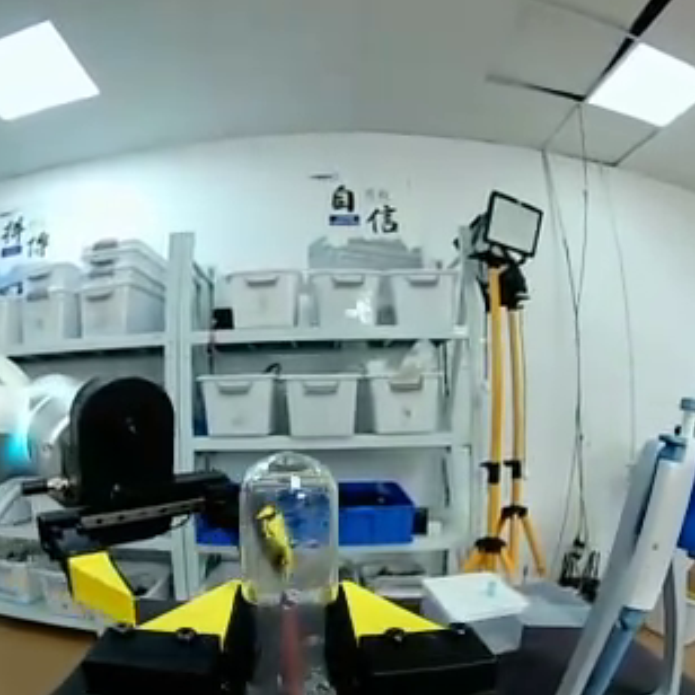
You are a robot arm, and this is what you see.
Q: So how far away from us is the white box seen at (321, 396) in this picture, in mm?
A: 1745 mm
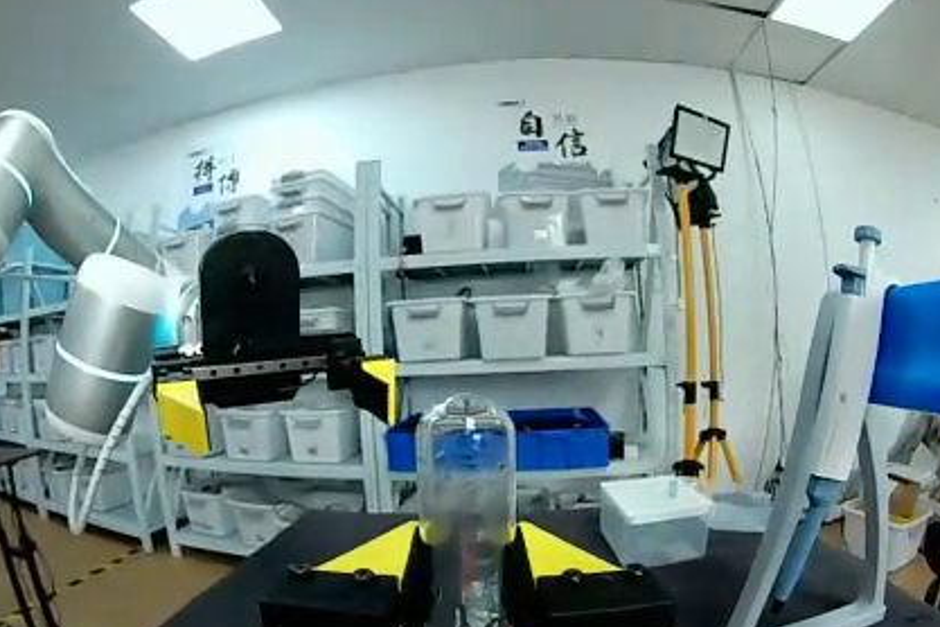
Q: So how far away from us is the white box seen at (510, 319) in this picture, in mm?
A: 1715 mm
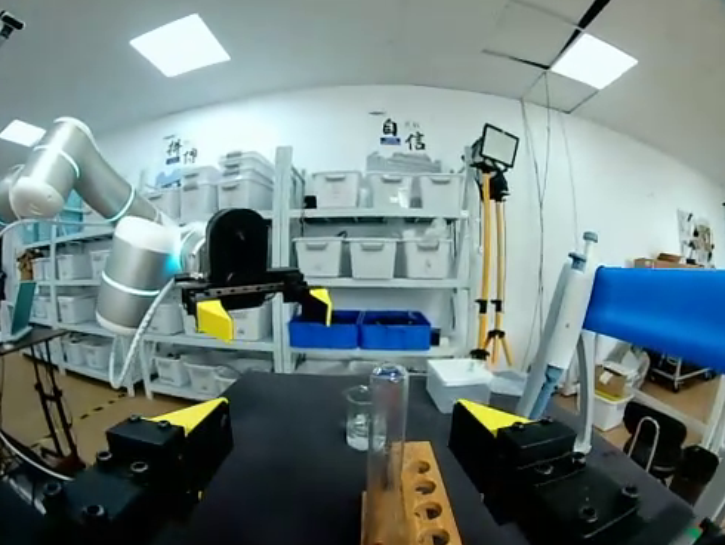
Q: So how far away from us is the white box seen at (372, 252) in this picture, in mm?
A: 1754 mm
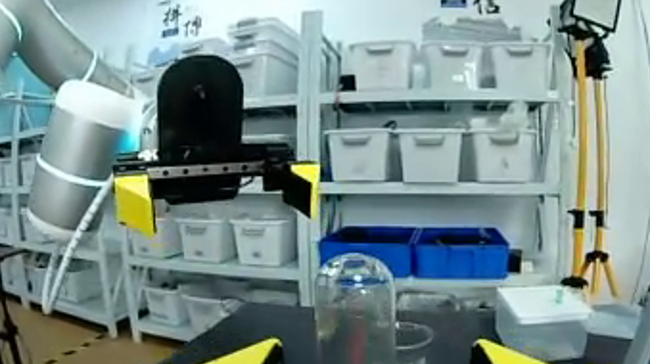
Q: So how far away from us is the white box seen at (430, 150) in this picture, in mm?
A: 1696 mm
